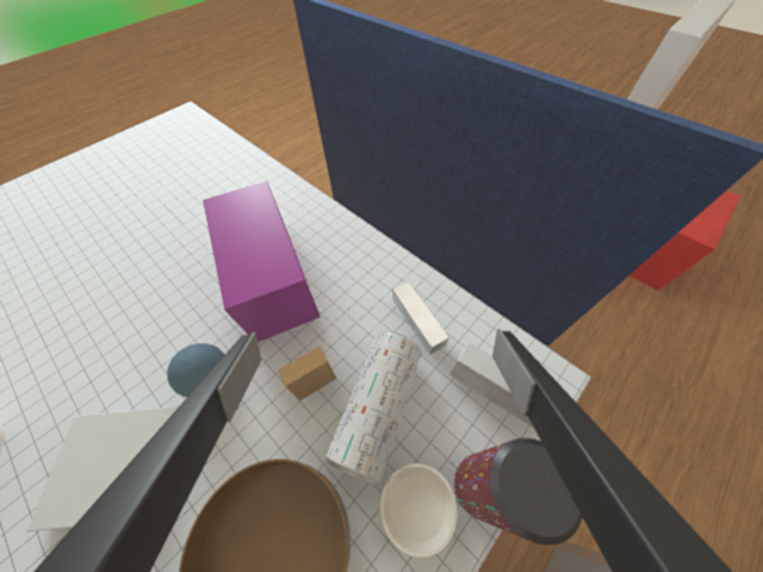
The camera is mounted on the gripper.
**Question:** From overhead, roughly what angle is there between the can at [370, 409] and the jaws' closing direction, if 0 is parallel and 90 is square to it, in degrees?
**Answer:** about 68 degrees

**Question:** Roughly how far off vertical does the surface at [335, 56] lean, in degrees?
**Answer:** about 0 degrees

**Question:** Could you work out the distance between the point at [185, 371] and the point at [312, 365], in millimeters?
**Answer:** about 125mm

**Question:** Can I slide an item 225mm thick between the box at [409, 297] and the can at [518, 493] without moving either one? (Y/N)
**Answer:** N

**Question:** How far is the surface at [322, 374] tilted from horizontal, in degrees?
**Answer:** about 90 degrees

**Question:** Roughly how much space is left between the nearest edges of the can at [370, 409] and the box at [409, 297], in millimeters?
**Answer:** about 14mm

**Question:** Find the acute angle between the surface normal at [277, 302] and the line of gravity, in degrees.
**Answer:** about 90 degrees

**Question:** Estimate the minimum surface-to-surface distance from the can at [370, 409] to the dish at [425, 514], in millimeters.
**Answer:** about 6mm

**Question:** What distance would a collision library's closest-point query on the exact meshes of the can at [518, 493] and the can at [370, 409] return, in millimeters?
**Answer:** about 63mm

